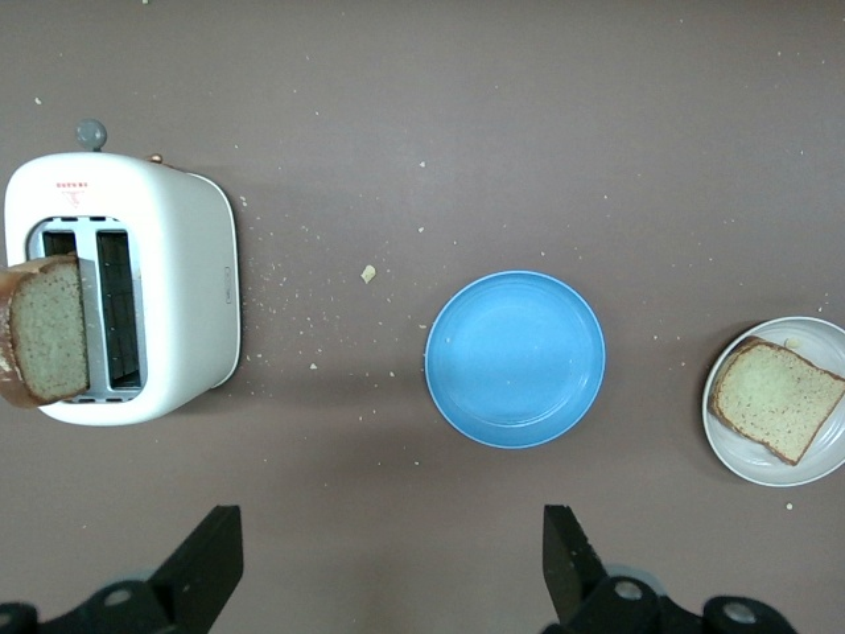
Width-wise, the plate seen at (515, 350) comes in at 20 cm.
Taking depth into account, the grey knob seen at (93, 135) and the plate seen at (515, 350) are 44 cm apart.
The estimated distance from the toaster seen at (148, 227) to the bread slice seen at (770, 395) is 65 cm.
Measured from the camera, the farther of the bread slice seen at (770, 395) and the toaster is the bread slice.
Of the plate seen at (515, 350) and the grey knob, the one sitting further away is the plate.
